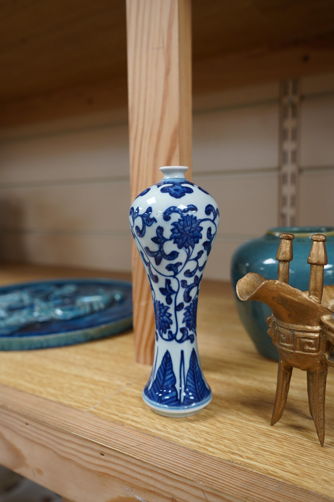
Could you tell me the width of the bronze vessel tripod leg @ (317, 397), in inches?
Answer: 0.5 in
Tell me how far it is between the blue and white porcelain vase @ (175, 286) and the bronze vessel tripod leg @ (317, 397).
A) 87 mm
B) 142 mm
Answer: B) 142 mm
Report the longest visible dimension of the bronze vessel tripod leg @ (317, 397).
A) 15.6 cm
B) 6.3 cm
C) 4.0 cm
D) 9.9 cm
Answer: B) 6.3 cm
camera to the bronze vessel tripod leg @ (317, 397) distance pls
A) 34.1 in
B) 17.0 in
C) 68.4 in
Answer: B) 17.0 in
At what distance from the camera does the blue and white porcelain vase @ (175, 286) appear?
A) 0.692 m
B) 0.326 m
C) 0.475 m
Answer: C) 0.475 m
